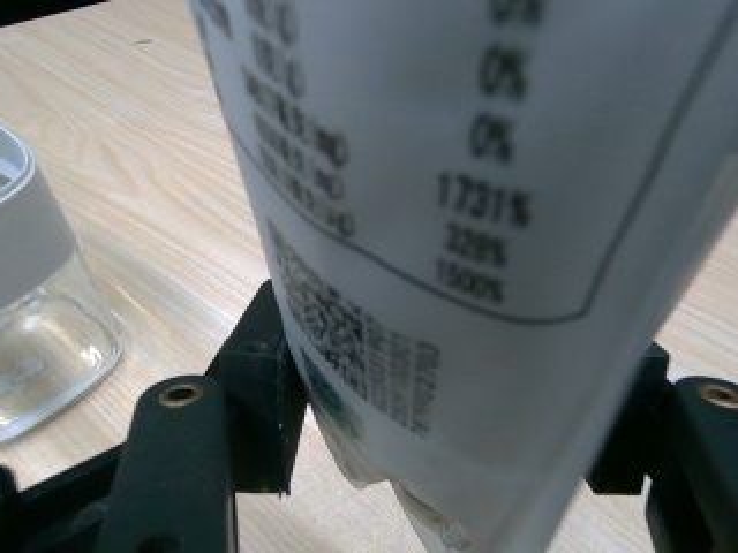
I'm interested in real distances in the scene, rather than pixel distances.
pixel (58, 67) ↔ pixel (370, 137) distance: 48.8 centimetres
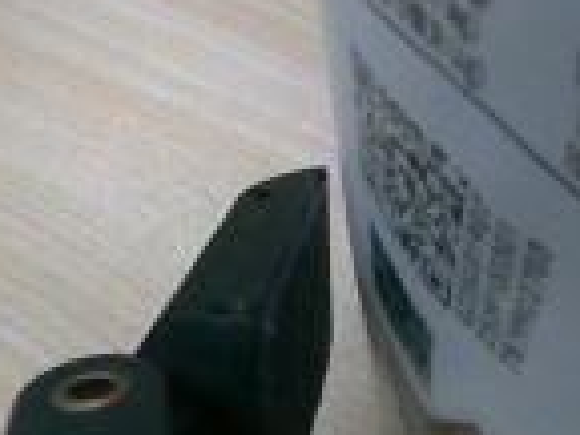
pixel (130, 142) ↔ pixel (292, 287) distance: 9.3 centimetres
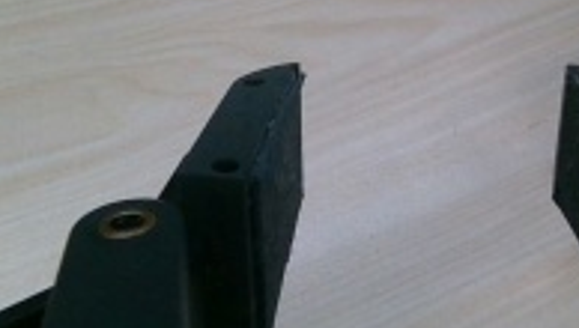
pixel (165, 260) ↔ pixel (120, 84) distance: 16.9 centimetres
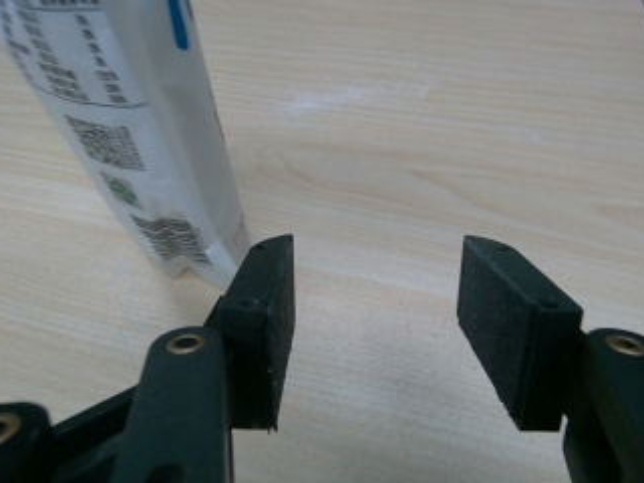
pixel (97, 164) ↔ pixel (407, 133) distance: 16.0 centimetres
